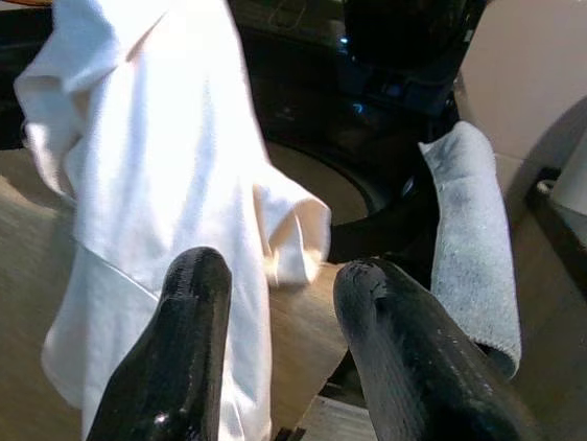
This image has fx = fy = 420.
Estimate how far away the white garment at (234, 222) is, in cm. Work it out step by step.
Physical span ≈ 14.3 cm
Endpoints: (77, 238), (328, 213)
Apparent span = √((328 - 77)² + (238 - 213)²) = 252 px
Distance = focal length × physical span / apparent span = 420 × 14.3 / 252 = 23.8 cm
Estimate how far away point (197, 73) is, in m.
0.24
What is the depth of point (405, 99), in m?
0.57
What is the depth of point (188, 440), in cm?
5.8
